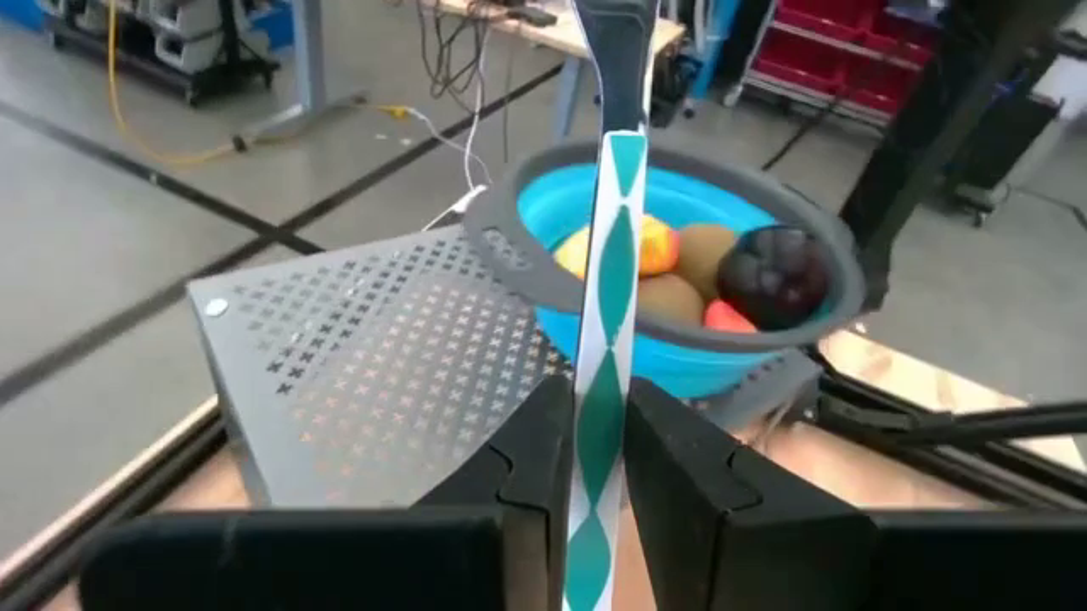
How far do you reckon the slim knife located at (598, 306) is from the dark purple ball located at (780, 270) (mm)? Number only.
208
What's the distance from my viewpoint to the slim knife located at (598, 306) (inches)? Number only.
3.9
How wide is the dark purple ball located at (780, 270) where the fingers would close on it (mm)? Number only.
51
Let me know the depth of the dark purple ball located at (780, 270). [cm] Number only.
27.5
